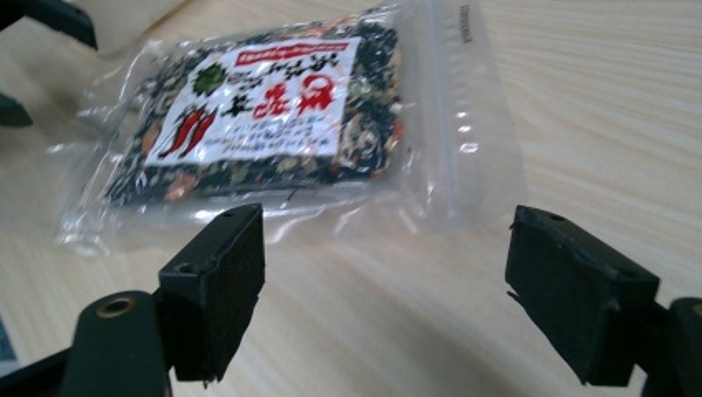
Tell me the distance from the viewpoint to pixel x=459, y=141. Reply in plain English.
The depth of pixel x=459, y=141 is 18.0 centimeters.

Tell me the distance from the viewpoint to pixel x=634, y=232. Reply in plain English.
The depth of pixel x=634, y=232 is 13.8 centimeters.

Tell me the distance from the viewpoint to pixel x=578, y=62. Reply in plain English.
The depth of pixel x=578, y=62 is 18.8 centimeters.

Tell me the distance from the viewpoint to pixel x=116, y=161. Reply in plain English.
The depth of pixel x=116, y=161 is 24.1 centimeters.

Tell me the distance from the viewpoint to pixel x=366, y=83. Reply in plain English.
The depth of pixel x=366, y=83 is 19.9 centimeters.

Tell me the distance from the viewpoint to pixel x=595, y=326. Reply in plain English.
The depth of pixel x=595, y=326 is 6.7 centimeters.

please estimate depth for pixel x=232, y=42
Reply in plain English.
Relative to the camera, pixel x=232, y=42 sits at a depth of 27.3 centimeters.

